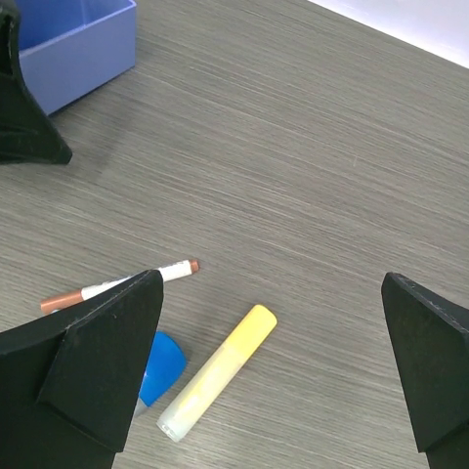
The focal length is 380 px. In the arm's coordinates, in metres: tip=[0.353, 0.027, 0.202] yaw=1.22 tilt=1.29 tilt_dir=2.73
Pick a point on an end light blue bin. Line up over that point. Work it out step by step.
End light blue bin: pixel (76, 43)
Where the gripper would land: (231, 339)
Error right in the image: about -0.145 m
Error up in the image: about 0.226 m
Image right, in the arm's axes = (cos(yaw), sin(yaw)) = (cos(1.22), sin(1.22)) = (0.344, 0.939)
Image up, in the arm's axes = (-sin(yaw), cos(yaw)) = (-0.939, 0.344)
Move = error right * image right + error up * image up = -0.145 * (0.344, 0.939) + 0.226 * (-0.939, 0.344) = (-0.262, -0.058) m
Goal = tip + move = (0.353, 0.027) + (-0.262, -0.058) = (0.091, -0.031) m
Length of the move = sqrt((-0.262)^2 + (-0.058)^2) = 0.268 m
Lined up before moving (within 0.02 m)? 0.268 >= 0.02, so no
